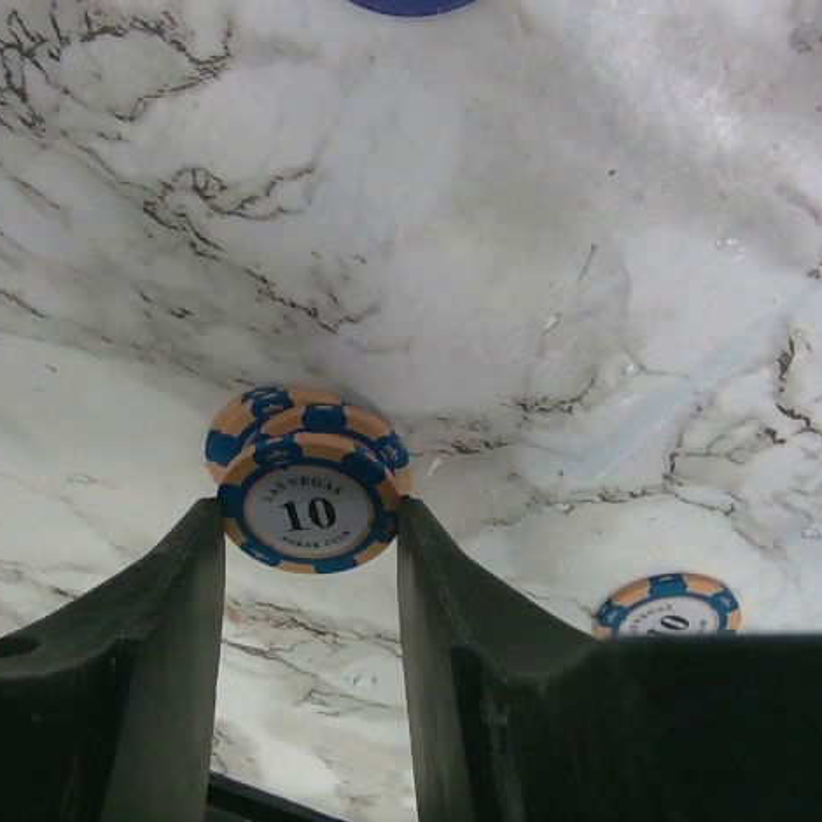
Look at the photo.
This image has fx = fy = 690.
Right or left: which way to slide the gripper toward the poker chip located at <663, 604>? Answer: Right.
